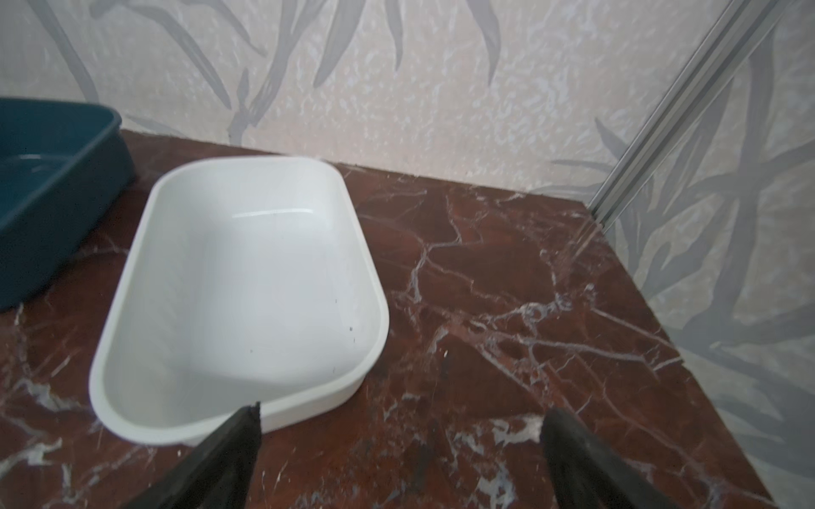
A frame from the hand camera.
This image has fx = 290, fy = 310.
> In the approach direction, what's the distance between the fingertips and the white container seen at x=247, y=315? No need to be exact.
14 centimetres
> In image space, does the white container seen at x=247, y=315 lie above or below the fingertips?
Above
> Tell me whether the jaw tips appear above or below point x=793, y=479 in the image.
Above
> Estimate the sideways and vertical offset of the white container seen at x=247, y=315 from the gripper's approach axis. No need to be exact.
Left: 13 centimetres, down: 7 centimetres
